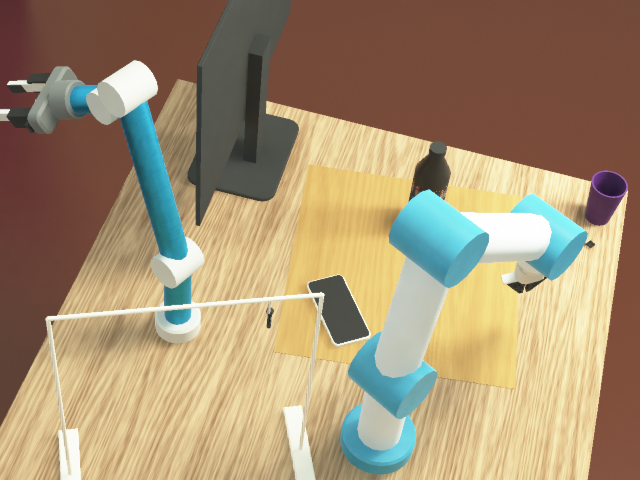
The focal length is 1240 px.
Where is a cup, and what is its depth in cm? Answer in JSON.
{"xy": [604, 196], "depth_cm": 225.2}
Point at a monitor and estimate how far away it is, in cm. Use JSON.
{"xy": [236, 102], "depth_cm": 214.5}
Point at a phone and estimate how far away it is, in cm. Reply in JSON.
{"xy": [339, 311], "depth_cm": 213.5}
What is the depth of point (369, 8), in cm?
411.2
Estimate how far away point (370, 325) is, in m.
2.132
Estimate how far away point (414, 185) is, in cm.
220.0
